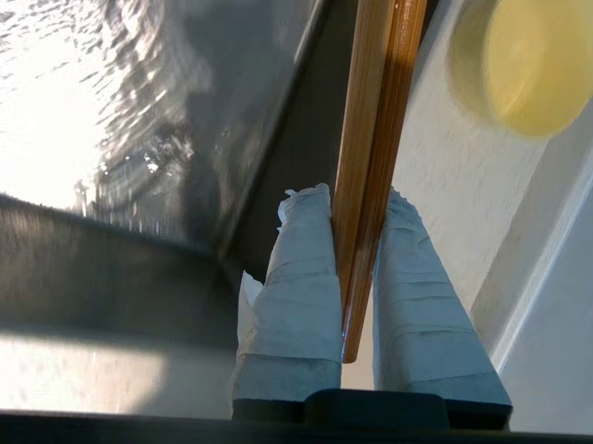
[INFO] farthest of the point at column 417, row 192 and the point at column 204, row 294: The point at column 204, row 294.
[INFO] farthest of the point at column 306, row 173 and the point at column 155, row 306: The point at column 306, row 173.
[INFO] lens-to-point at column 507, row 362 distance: 0.37 m.
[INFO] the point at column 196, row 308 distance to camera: 0.35 m.
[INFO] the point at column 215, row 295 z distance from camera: 0.39 m.
